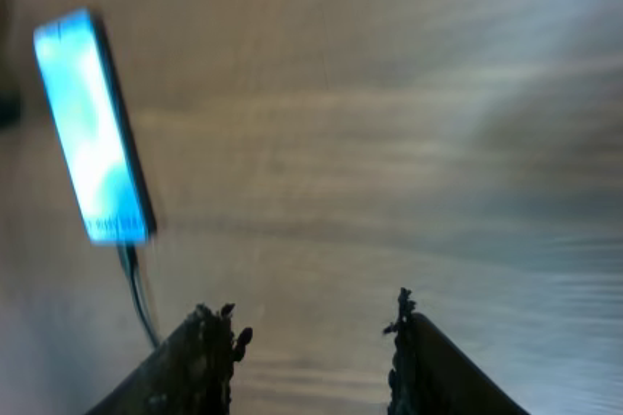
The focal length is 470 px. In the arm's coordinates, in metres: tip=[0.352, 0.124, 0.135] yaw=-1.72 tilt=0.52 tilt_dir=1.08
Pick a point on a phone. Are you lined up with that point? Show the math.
Phone: at (71, 48)
Where the gripper would land: (466, 169)
Gap right in the picture ≈ -0.264 m
Gap up in the picture ≈ 0.050 m
Picture right, in the arm's axes = (cos(yaw), sin(yaw)) = (cos(-1.72), sin(-1.72)) = (-0.149, -0.989)
Picture up, in the arm's axes = (-sin(yaw), cos(yaw)) = (0.989, -0.149)
Move = gap right × picture right + gap up × picture up = -0.264 × (-0.149, -0.989) + 0.050 × (0.989, -0.149) = (0.089, 0.254) m
New position = tip + move = (0.352, 0.124) + (0.089, 0.254) = (0.441, 0.378) m
Distance to move = √(0.089² + 0.254²) = 0.269 m
Lined up (within 0.02 m)? 0.269 ≥ 0.02, so no
